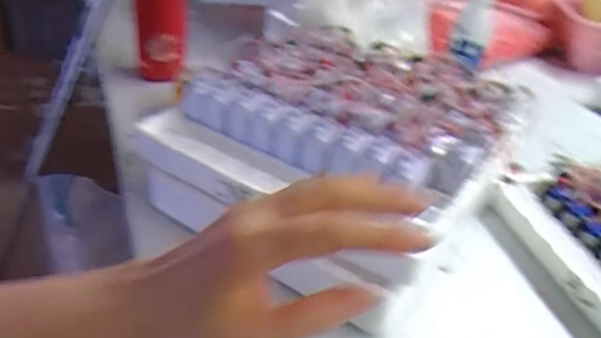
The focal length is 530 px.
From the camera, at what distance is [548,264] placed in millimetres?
459

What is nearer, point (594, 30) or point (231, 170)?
point (231, 170)

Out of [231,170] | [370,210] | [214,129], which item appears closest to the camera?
[370,210]

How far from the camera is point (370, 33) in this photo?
0.716 m

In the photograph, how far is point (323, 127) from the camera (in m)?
0.459

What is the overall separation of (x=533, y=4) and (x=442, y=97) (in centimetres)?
61.6

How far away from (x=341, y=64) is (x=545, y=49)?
2.013 ft

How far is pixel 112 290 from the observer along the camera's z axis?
284mm

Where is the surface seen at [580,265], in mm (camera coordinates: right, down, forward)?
(236, 82, 449)

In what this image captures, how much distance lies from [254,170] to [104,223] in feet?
1.608

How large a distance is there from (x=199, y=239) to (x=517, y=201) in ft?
1.189

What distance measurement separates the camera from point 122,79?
2.707ft

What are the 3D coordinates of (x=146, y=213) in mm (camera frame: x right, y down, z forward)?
(-156, 45, 530)

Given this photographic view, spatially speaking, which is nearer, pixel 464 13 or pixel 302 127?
pixel 302 127

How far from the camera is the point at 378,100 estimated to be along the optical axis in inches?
19.98

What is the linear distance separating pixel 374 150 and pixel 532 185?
22.2 centimetres

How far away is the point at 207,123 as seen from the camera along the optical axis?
51.2 cm

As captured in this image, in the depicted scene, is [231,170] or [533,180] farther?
[533,180]

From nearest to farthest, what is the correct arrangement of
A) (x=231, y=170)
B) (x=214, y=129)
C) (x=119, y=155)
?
(x=231, y=170) < (x=214, y=129) < (x=119, y=155)

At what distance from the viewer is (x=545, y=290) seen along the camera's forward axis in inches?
17.87

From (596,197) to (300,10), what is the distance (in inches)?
21.36

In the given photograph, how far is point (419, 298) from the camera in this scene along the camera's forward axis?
428 millimetres

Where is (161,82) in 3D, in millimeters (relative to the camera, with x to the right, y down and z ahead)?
(-215, -133, 808)
